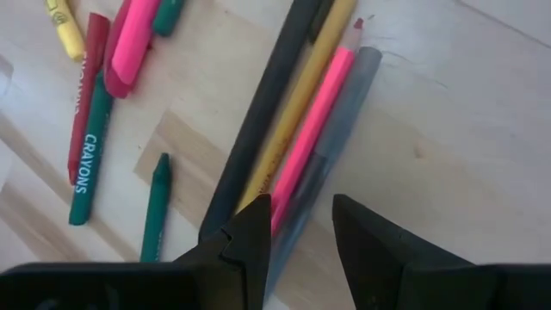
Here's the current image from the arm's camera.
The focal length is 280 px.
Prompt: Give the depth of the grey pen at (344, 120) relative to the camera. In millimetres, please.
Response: It's 108 mm away.

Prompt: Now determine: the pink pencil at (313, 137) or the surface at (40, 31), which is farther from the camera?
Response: The farther one is the surface at (40, 31).

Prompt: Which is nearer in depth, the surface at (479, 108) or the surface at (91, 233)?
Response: It's the surface at (479, 108).

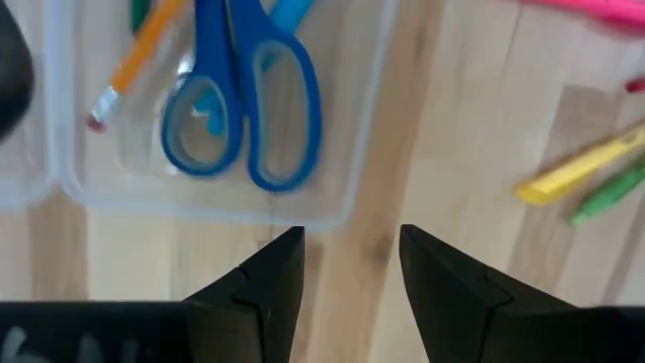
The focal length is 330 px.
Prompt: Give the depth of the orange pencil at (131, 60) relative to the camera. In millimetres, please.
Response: It's 136 mm away.

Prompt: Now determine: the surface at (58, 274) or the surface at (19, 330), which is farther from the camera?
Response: The farther one is the surface at (58, 274).

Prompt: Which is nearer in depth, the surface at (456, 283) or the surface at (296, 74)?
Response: It's the surface at (456, 283).

